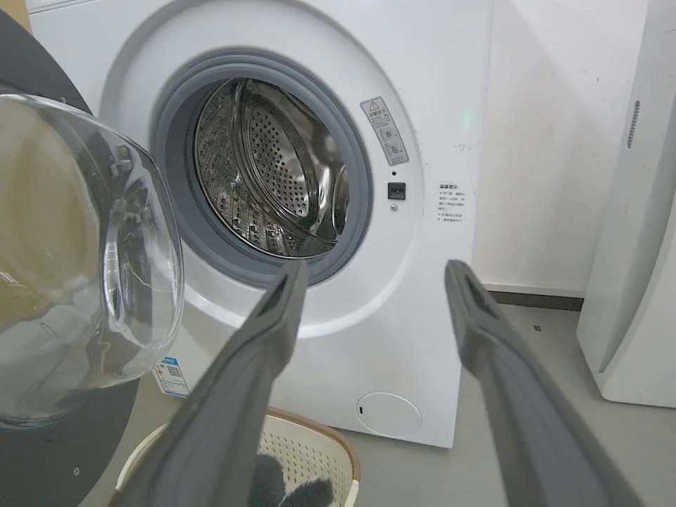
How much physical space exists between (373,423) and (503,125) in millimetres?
712

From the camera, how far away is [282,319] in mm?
87

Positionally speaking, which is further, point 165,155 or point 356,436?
point 356,436

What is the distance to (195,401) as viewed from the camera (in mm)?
67

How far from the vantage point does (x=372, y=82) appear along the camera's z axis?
388 millimetres

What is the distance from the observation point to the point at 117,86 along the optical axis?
49.4 centimetres

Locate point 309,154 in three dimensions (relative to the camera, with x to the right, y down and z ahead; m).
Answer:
(-0.067, -0.239, 0.844)

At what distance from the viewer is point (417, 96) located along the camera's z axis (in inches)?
14.29

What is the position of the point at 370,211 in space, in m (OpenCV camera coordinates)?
(0.044, -0.056, 0.462)

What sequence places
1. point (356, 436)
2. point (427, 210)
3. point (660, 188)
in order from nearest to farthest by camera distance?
point (427, 210) → point (660, 188) → point (356, 436)

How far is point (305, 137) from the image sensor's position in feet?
2.72

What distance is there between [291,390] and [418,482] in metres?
0.27

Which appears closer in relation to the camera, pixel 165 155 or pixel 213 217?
pixel 165 155

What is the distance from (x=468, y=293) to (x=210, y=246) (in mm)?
548

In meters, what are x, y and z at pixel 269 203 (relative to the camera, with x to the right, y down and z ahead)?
(-0.175, -0.131, 0.917)

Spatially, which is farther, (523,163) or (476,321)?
(523,163)

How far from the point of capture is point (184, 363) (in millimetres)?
698

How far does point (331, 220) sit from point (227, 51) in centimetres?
51.0

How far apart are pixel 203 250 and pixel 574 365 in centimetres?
82.8

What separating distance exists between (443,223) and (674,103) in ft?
1.28

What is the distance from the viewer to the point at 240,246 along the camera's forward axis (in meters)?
0.63

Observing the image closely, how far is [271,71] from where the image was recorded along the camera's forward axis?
1.367 feet

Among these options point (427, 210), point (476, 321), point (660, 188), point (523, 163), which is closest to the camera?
point (476, 321)
